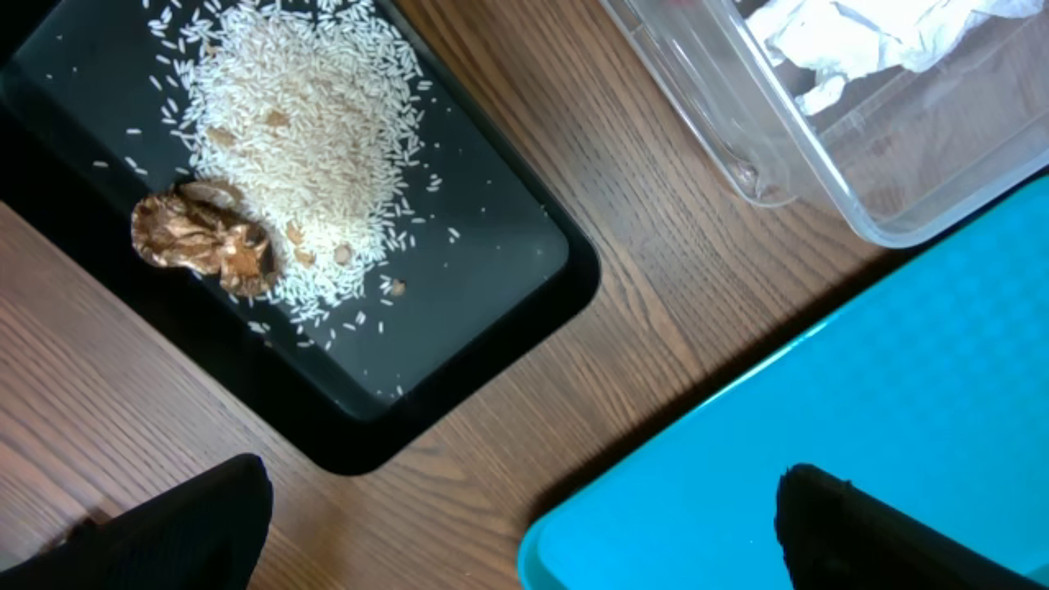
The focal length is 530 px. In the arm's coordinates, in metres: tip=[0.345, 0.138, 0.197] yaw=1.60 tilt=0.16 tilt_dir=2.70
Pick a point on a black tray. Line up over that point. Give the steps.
Black tray: pixel (500, 285)
Going straight down, the gripper lands at: (499, 243)
Offset right in the picture ~ 0.000 m
Offset up in the picture ~ -0.024 m
Picture right, in the arm's axes = (cos(yaw), sin(yaw)) = (cos(1.60), sin(1.60)) = (-0.029, 1.000)
Picture up, in the arm's axes = (-sin(yaw), cos(yaw)) = (-1.000, -0.029)
Move = offset right * picture right + offset up * picture up = 0.000 * (-0.029, 1.000) + (-0.024) * (-1.000, -0.029) = (0.024, 0.001) m
Target = tip + move = (0.345, 0.138) + (0.024, 0.001) = (0.369, 0.139) m
Distance to move = sqrt(0.024**2 + 0.001**2) = 0.024 m
Lined up before moving (within 0.02 m)? 0.024 >= 0.02, so no
